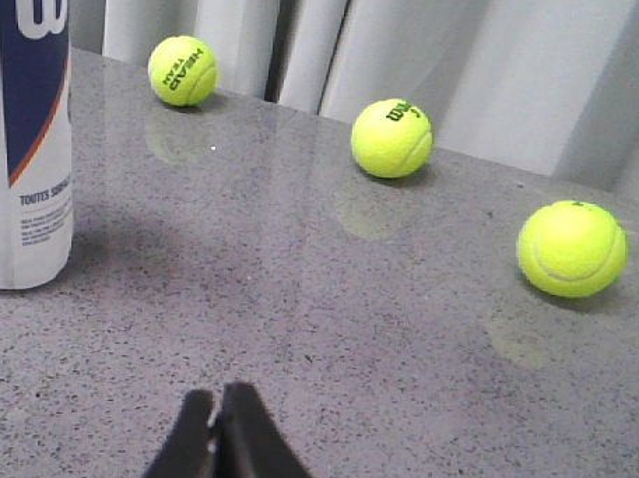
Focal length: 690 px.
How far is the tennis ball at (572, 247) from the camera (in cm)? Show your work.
True span ≈ 6.4 cm
Opposite edges: (572, 200), (572, 297)
Apparent span = 297 - 200 = 97 px
Depth = focal length · true span / apparent span = 690 · 6.4 / 97 = 45.5 cm
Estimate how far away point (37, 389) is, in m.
0.354
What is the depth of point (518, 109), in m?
0.648
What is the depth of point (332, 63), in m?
0.681
